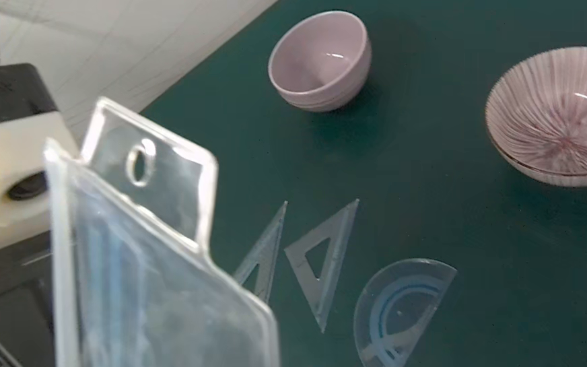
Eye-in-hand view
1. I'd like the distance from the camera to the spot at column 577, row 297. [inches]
about 14.1 in
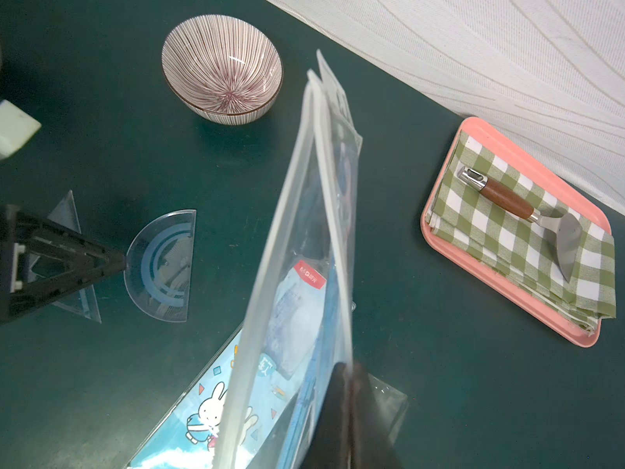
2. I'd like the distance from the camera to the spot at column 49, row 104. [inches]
about 12.0 in
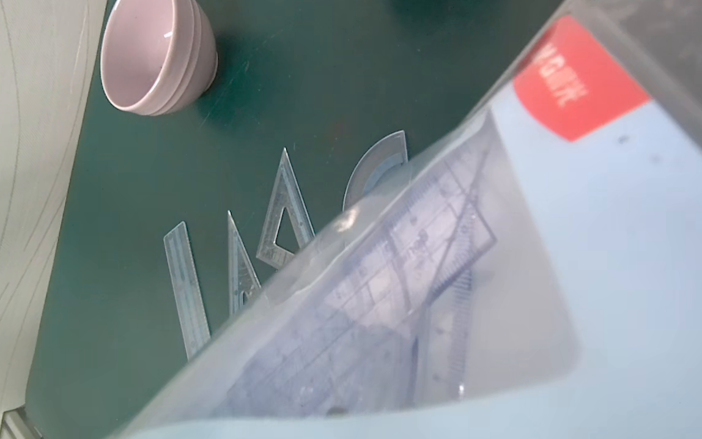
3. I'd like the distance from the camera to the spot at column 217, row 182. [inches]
about 15.2 in
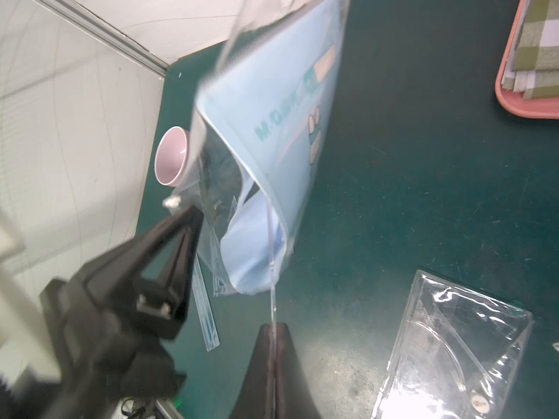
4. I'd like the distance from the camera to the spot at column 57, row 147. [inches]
about 20.2 in
